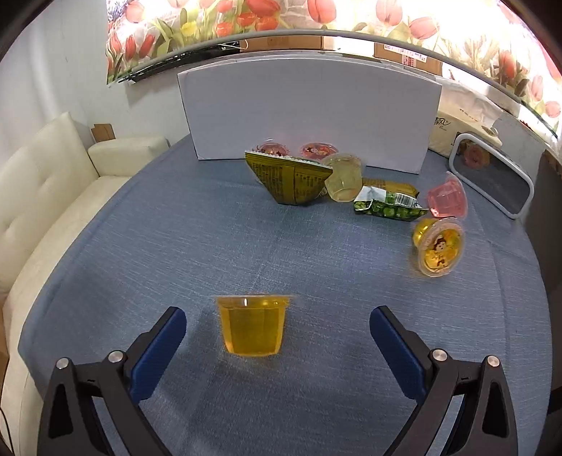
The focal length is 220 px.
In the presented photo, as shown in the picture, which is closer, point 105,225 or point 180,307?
point 180,307

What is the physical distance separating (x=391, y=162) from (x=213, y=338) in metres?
0.250

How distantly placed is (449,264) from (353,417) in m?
0.126

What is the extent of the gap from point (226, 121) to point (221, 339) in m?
0.218

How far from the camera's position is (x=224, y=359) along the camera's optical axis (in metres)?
0.109

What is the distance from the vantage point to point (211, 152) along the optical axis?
10.13 inches

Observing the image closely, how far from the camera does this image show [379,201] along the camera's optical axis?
0.173m

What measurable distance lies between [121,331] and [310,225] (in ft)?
0.560

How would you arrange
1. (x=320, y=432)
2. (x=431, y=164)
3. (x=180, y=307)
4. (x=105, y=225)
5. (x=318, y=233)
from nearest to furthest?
(x=320, y=432)
(x=180, y=307)
(x=318, y=233)
(x=105, y=225)
(x=431, y=164)

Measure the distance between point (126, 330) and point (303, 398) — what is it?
0.128 metres

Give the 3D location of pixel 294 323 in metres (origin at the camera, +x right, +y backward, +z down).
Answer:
(0.008, -0.124, 0.057)

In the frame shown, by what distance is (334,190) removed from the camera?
0.629 ft

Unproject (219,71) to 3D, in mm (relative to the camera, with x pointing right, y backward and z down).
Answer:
(-62, -180, -164)

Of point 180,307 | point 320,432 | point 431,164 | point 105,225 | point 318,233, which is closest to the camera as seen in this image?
point 320,432

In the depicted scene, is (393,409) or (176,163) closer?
(393,409)

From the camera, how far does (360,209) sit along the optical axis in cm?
17.6

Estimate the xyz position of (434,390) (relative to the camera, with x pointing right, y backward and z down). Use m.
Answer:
(0.049, -0.042, 0.049)

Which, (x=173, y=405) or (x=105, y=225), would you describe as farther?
(x=105, y=225)

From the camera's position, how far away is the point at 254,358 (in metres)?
0.109

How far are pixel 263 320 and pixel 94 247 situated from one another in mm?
208

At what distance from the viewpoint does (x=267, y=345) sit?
101 millimetres

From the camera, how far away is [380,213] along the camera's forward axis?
17.9 centimetres

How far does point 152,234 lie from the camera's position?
181 mm
